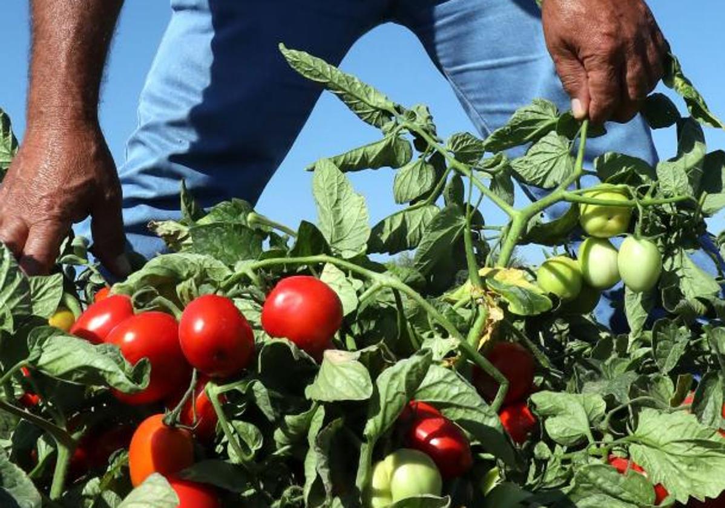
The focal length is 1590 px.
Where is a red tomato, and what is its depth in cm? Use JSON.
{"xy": [154, 348], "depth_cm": 93.1}
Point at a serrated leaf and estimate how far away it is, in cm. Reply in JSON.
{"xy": [343, 87], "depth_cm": 128.3}
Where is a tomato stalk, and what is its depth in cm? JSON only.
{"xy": [408, 293], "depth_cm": 98.1}
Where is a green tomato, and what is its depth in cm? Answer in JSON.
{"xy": [403, 478], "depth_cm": 88.8}
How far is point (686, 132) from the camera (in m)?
1.291
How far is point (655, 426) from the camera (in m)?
0.994
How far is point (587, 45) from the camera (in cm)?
138.6
